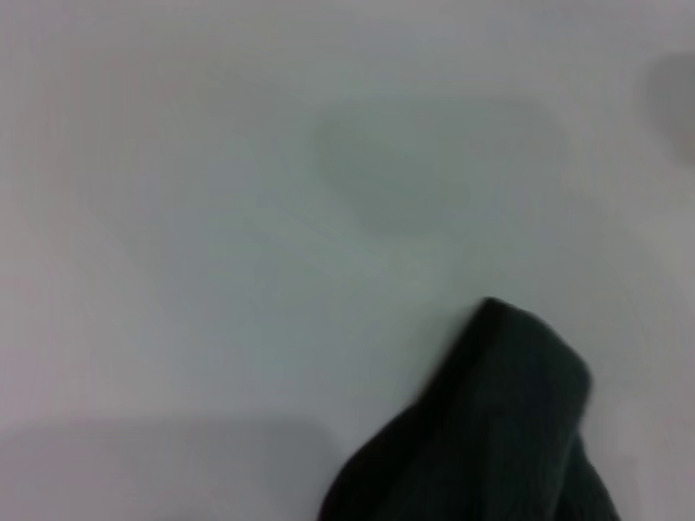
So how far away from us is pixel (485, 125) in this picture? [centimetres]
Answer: 27.1
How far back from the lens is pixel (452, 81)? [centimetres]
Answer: 27.9
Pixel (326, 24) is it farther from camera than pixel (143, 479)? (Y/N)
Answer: Y
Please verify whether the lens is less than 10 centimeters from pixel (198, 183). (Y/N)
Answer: N
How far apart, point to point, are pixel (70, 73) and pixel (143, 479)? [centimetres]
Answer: 15.5
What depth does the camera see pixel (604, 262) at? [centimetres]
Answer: 24.7
